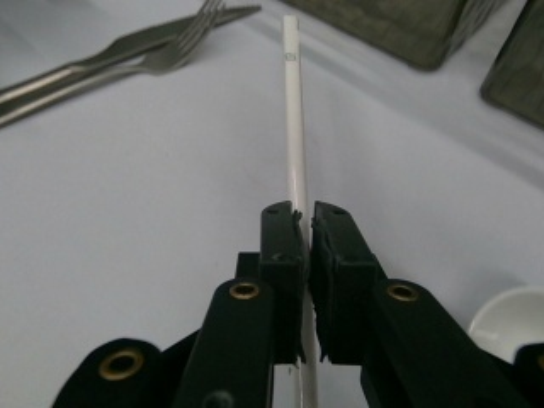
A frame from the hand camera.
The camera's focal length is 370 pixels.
(1) What's the distance between the white chopstick located at x=293, y=109 and the white spoon located at x=538, y=327?
Solution: 0.117m
(2) What's the z-distance of the white chopstick located at x=293, y=109 from the camera?
Solution: 0.120m
(3) Let me know the depth of the white spoon located at x=538, y=327.
Solution: 0.134m
